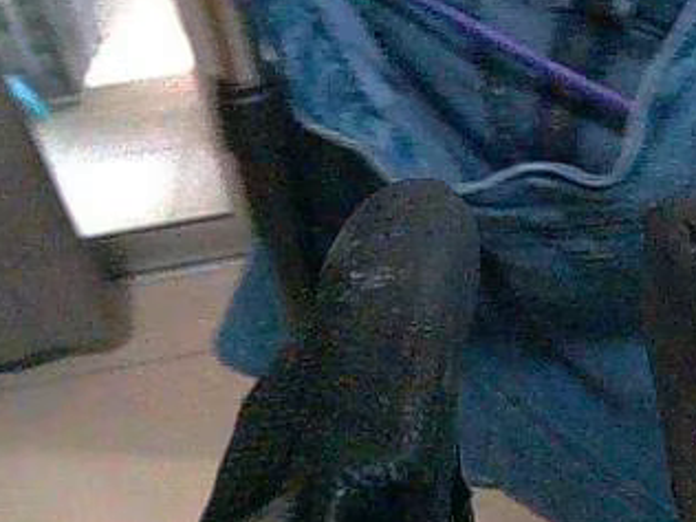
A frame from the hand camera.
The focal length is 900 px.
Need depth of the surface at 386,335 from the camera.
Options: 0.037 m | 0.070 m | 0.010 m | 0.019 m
0.070 m
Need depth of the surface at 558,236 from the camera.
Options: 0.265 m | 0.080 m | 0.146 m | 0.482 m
0.265 m
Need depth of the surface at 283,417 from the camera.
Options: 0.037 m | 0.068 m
0.068 m
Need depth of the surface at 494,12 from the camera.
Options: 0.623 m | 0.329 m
0.329 m
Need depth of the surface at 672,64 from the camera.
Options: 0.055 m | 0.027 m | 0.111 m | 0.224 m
0.224 m
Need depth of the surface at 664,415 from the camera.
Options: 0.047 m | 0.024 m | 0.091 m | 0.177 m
0.091 m
